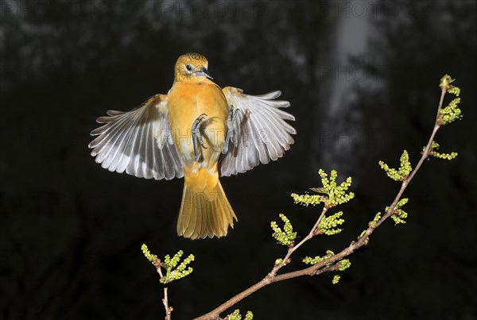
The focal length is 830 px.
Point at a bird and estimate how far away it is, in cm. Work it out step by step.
Location: (196, 142)
Edges: (91, 152), (295, 131)
Apparent size = sqrt((295 - 91)^2 + (152 - 131)^2) = 205 px
Actual size: about 19.2 cm
Distance = focal length * actual size / apparent size = 830 * 19.2 / 205 = 77.7 cm
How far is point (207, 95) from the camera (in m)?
0.740
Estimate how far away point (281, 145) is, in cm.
82.3
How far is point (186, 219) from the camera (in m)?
0.768
